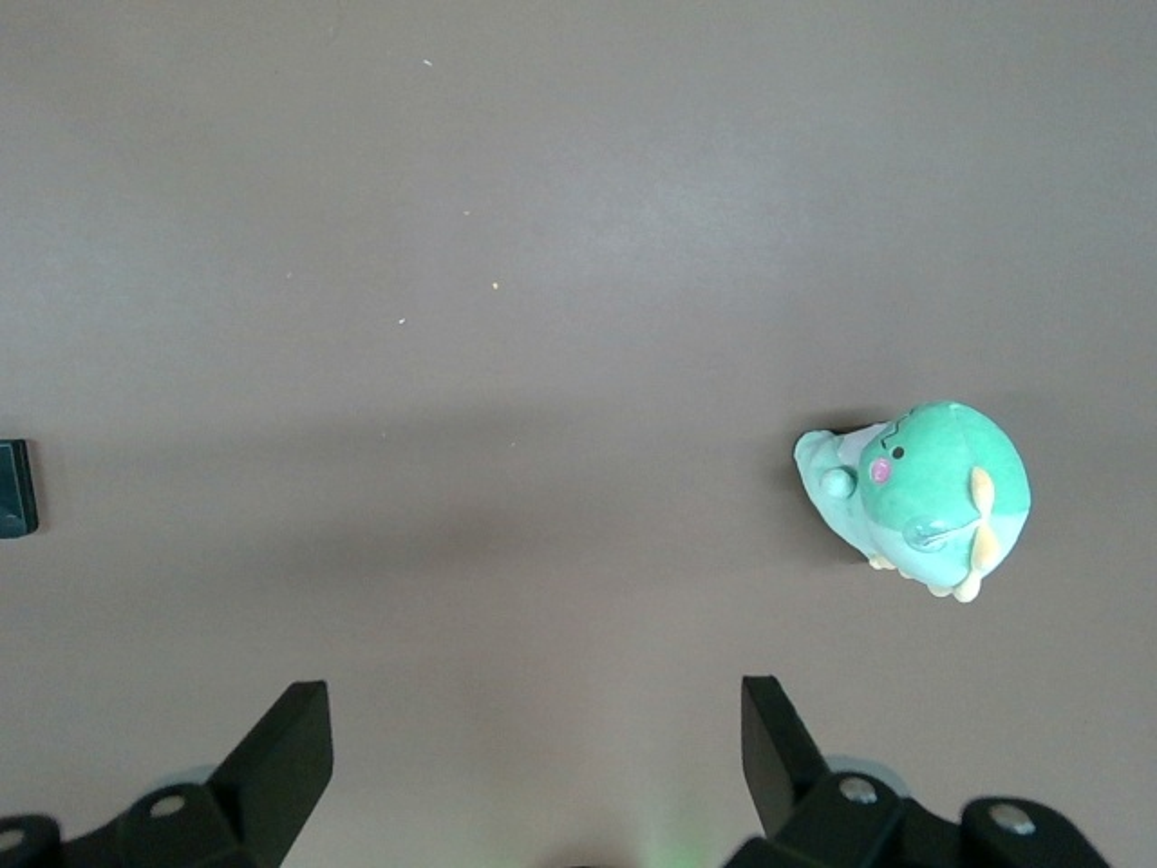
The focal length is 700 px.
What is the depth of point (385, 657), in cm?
64.3
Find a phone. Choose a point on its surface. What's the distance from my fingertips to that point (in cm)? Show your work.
Where the fingertips would meet: at (537, 691), depth ≈ 16.4 cm
Phone: at (15, 489), depth ≈ 58.3 cm
Forward = object depth − fingertip depth = 58.3 − 16.4 = 41.9 cm
Right of the fingertips ≈ -46.7 cm
Down from the fingertips ≈ -1.6 cm
Straight-line distance = √(forward² + right² + down²) = √(41.9² + (-46.7)² + (-1.6)²) = 62.8 cm
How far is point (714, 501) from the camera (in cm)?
62.0
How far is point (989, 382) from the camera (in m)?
0.60
